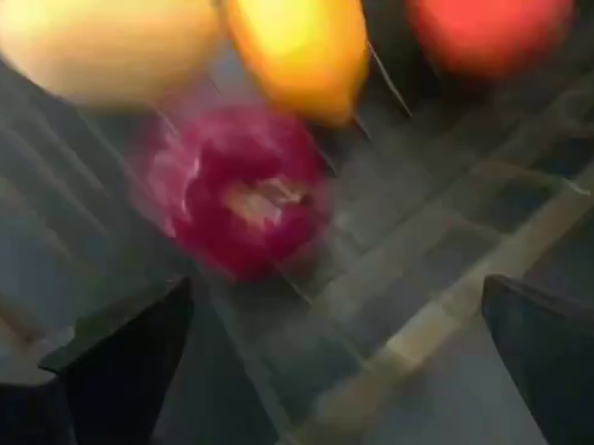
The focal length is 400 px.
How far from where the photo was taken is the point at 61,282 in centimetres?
20.3

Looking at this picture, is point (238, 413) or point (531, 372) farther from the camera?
point (238, 413)

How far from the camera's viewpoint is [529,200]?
7.80 inches

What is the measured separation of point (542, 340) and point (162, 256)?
0.560 ft

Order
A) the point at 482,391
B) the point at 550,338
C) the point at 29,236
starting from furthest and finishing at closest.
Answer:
the point at 29,236, the point at 482,391, the point at 550,338

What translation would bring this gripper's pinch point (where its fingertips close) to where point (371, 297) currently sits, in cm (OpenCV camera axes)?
(2.3, 1.6, 8.2)

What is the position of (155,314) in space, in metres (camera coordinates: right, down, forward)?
(-0.030, 0.020, 0.085)

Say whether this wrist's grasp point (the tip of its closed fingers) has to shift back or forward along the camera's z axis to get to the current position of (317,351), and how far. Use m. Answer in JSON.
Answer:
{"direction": "forward", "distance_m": 0.076}

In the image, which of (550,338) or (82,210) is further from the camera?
(82,210)

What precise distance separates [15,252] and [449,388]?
22.6cm

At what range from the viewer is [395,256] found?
195 mm

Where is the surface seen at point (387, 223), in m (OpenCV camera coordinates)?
(0.045, 0.000, 0.199)

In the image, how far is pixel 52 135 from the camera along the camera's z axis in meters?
0.225

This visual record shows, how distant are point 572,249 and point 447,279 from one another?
0.217 ft

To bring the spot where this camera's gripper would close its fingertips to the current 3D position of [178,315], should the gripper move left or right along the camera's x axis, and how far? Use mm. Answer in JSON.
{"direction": "left", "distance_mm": 41}

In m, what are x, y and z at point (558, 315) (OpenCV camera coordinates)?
(0.052, 0.019, 0.078)

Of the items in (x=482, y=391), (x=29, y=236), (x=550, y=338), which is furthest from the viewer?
(x=29, y=236)

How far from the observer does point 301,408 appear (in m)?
0.180

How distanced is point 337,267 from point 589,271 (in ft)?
0.406

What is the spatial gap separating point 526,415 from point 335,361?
89 mm

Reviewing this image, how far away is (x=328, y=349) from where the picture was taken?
18.6cm

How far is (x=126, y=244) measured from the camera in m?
0.207

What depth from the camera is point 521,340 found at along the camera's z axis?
8.9 centimetres

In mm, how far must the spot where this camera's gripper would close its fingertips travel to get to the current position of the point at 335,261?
87

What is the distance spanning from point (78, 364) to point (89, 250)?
0.533 feet

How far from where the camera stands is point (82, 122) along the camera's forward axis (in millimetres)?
226

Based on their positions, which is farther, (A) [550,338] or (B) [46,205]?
(B) [46,205]
